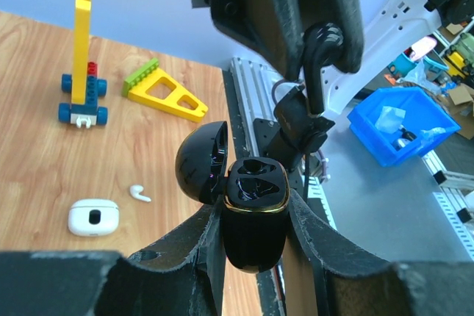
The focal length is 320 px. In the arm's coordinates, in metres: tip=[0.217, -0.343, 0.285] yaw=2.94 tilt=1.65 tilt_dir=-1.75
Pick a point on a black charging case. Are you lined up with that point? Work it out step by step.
Black charging case: at (257, 218)
Going straight down, the gripper lands at: (256, 192)
Gap right in the picture: about -0.011 m
Gap up in the picture: about -0.035 m
Picture right, in the arm's axes = (cos(yaw), sin(yaw)) = (cos(2.94), sin(2.94)) = (-0.980, 0.200)
Picture up, in the arm's axes = (-sin(yaw), cos(yaw)) = (-0.200, -0.980)
Move = gap right * picture right + gap up * picture up = -0.011 * (-0.980, 0.200) + (-0.035) * (-0.200, -0.980) = (0.018, 0.032) m
New position = tip + move = (0.217, -0.343) + (0.018, 0.032) = (0.235, -0.311) m
Length of the move = sqrt(0.018^2 + 0.032^2) = 0.037 m
Lined up (within 0.02 m)? 0.037 >= 0.02, so no
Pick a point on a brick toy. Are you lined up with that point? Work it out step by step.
Brick toy: at (80, 87)
Going straight down, the gripper lands at: (256, 192)
Gap right in the picture: about -0.172 m
Gap up in the picture: about 0.261 m
Picture right, in the arm's axes = (cos(yaw), sin(yaw)) = (cos(2.94), sin(2.94)) = (-0.980, 0.200)
Picture up, in the arm's axes = (-sin(yaw), cos(yaw)) = (-0.200, -0.980)
Move = gap right * picture right + gap up * picture up = -0.172 * (-0.980, 0.200) + 0.261 * (-0.200, -0.980) = (0.116, -0.290) m
New position = tip + move = (0.217, -0.343) + (0.116, -0.290) = (0.333, -0.633) m
Length of the move = sqrt(0.116^2 + (-0.290)^2) = 0.312 m
Lined up (within 0.02 m)? 0.312 >= 0.02, so no
